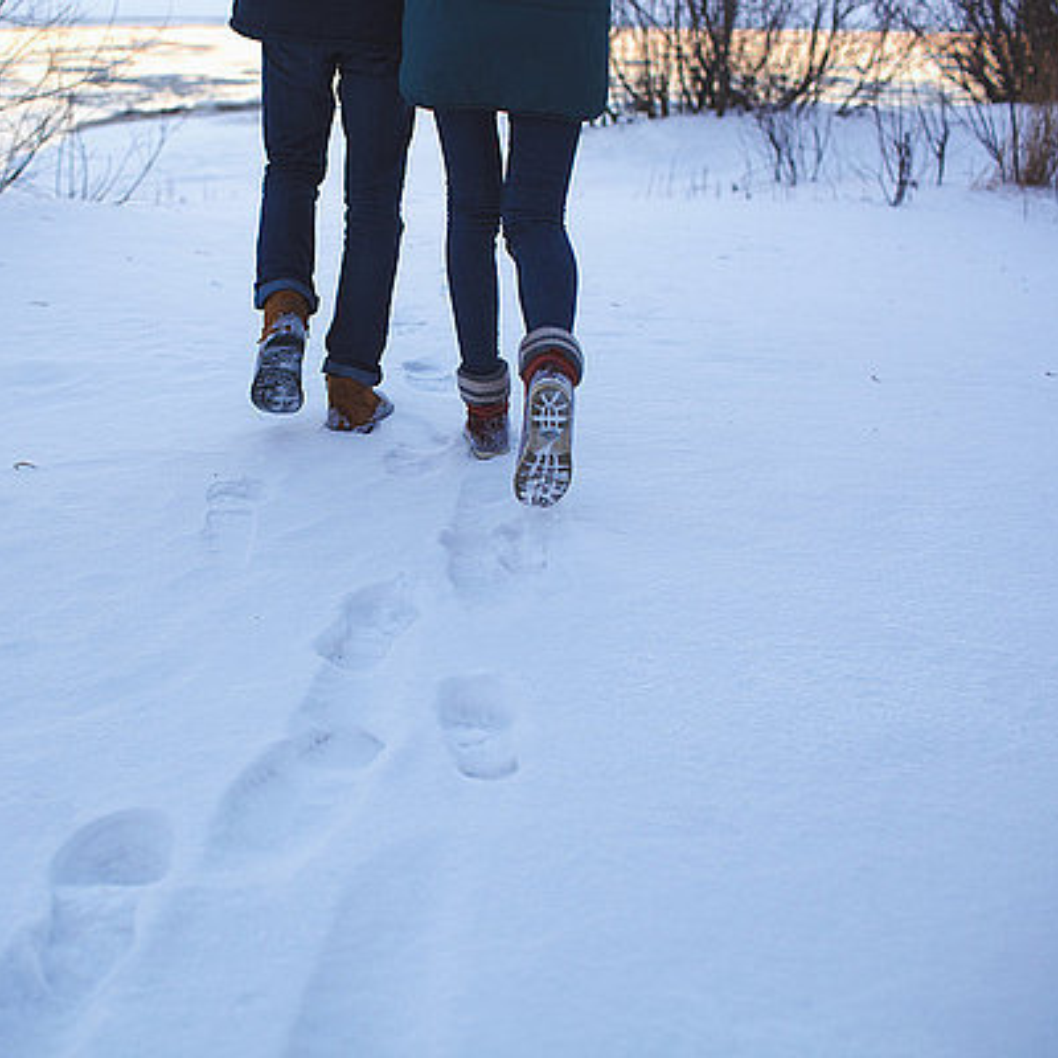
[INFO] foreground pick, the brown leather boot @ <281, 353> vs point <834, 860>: Point <834, 860>
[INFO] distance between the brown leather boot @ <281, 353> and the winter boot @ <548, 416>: 0.56m
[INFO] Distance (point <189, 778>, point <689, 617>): 0.79m
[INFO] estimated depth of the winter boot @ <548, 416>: 2.05m
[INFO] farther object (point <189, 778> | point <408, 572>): Point <408, 572>
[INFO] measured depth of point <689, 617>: 1.86m
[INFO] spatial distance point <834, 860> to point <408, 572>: 0.80m
